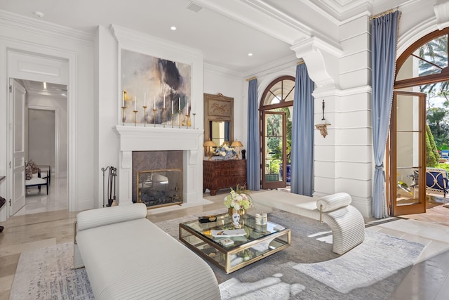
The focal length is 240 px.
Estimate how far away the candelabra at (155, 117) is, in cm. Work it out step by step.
Edge pixels: (154, 108), (154, 126)
True size ≈ 36.4 cm
Size in the image = 126 - 108 = 18 px
Depth = focal length · true size / size in the image = 240 · 36.4 / 18 = 485.3 cm
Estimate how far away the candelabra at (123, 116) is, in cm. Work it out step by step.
Edge pixels: (123, 106), (124, 124)
True size ≈ 34.1 cm
Size in the image = √((124 - 123)² + (124 - 106)²) = 18 px
Depth = focal length · true size / size in the image = 240 · 34.1 / 18 = 454.7 cm
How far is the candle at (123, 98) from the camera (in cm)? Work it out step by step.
Edge pixels: (123, 90), (123, 107)
True size ≈ 30.6 cm
Size in the image = 107 - 90 = 17 px
Depth = focal length · true size / size in the image = 240 · 30.6 / 17 = 432.0 cm
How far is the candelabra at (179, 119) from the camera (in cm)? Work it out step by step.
Edge pixels: (179, 109), (179, 128)
True size ≈ 39.8 cm
Size in the image = 128 - 109 = 19 px
Depth = focal length · true size / size in the image = 240 · 39.8 / 19 = 502.7 cm
